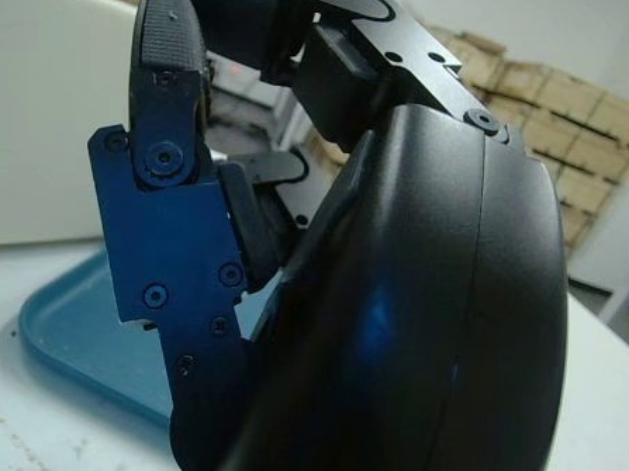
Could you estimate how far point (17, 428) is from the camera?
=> 0.173 meters.
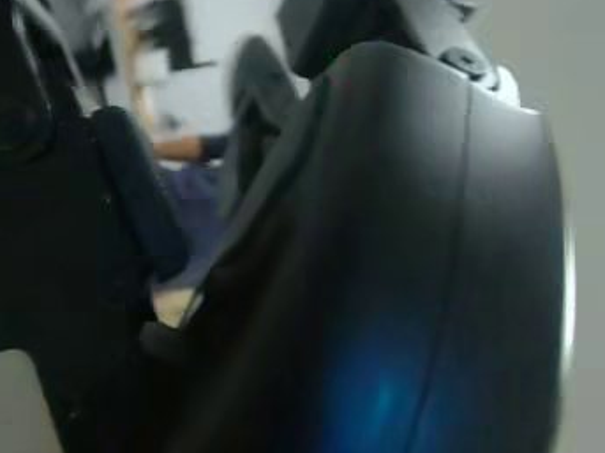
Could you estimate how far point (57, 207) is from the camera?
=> 0.068 meters.
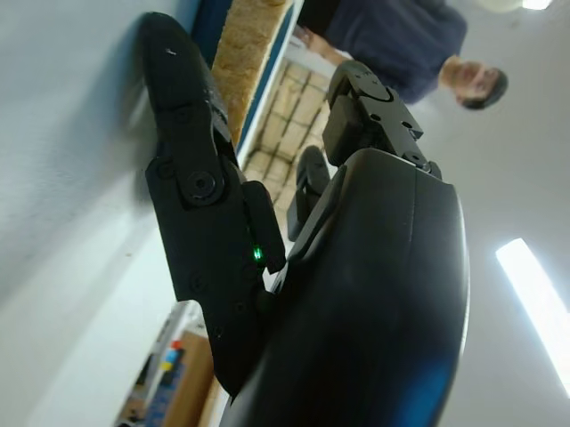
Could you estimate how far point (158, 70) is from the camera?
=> 0.076 meters.
